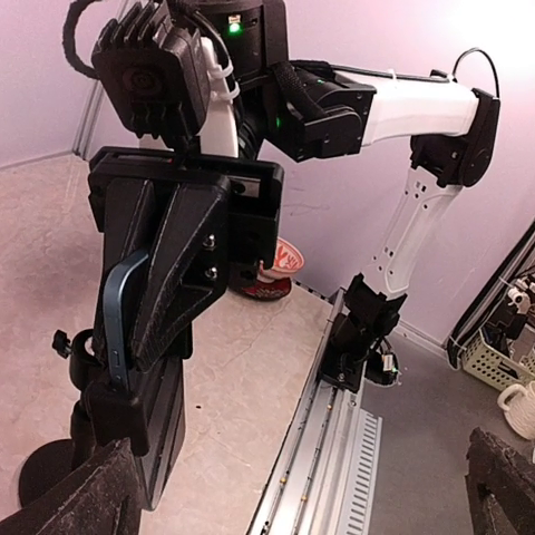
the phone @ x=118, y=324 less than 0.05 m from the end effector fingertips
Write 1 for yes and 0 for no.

0

